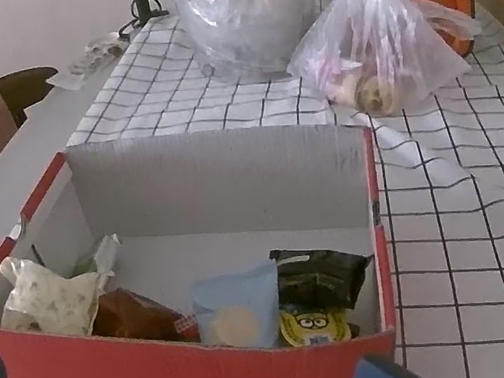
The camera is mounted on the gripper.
Prompt: Quick check: is the dark snack located at (320, 280) narrow enough for fingers that open to 3 cm?
(A) No
(B) Yes
Response: A

Prompt: Looking at the picture, is the red cardboard box located at (195, 205) down or up from the dark snack located at (320, 280)? Just say which.
(A) up
(B) down
Response: A

Prompt: If the robot picked up the red cardboard box located at (195, 205), would it need to carry it left or right to reach the dark snack located at (320, 280)?
(A) left
(B) right
Response: B

Prompt: For the dark snack located at (320, 280) to reach the red cardboard box located at (195, 205), which depth direction relative to the camera is needed: farther or closer?
(A) closer
(B) farther
Response: B

